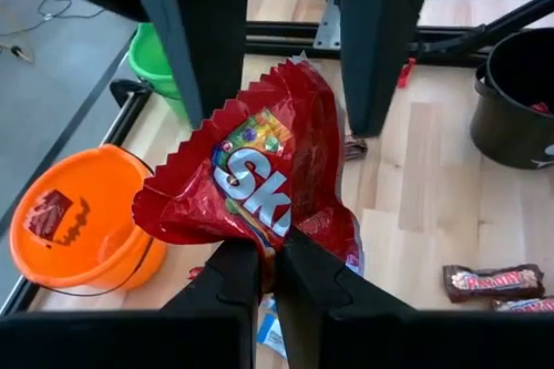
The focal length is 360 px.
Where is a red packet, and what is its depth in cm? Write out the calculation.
Position in the image: (245, 185)
Opposite edges: (247, 238), (267, 74)
Size in the image = √((267 - 247)² + (238 - 74)²) = 165 px
True size ≈ 4.4 cm
Distance = focal length · true size / size in the image = 360 · 4.4 / 165 = 9.6 cm
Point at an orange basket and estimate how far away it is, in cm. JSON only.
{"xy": [80, 245], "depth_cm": 48.1}
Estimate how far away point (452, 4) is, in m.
0.643
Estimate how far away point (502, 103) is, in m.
0.396
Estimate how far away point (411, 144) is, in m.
0.511
